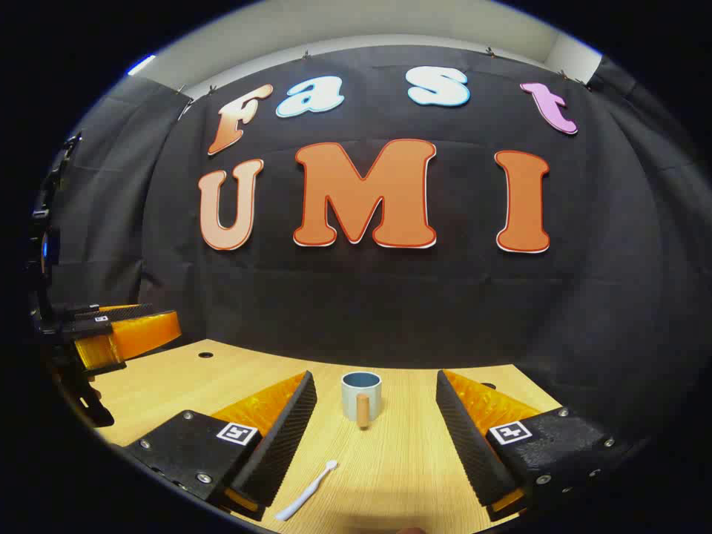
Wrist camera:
The camera sees the spot at 328,304 at a depth of 25.0in.
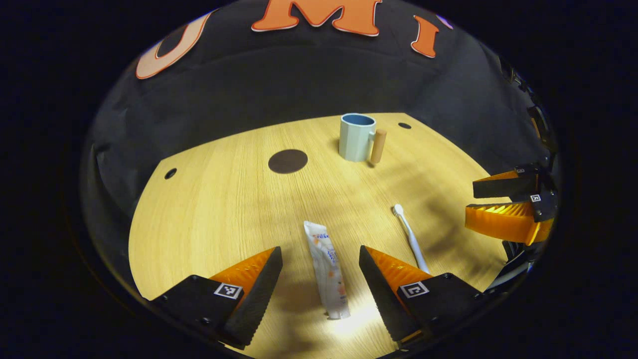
The camera sees the spot at 288,83 at a depth of 14.4in.
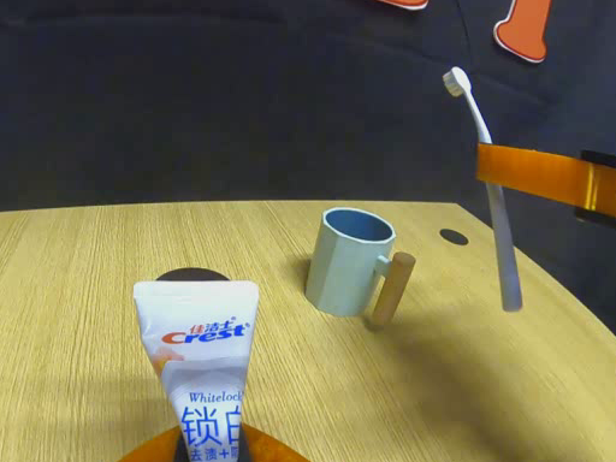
The camera sees the spot at 249,194 at a depth of 24.0in.
